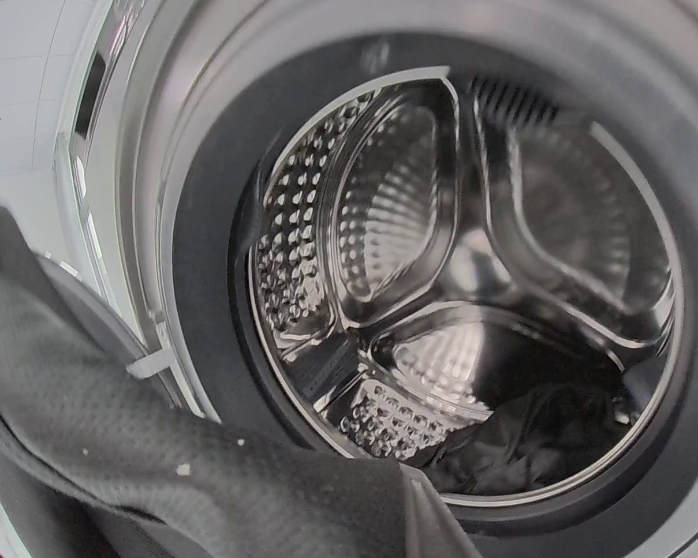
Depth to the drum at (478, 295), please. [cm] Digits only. 34.7
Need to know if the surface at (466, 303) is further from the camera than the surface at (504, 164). Yes
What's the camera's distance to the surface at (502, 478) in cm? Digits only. 21.3
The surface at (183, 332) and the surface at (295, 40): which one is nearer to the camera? surface at (295, 40)
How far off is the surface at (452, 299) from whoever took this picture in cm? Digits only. 36.9
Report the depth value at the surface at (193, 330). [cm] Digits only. 20.8
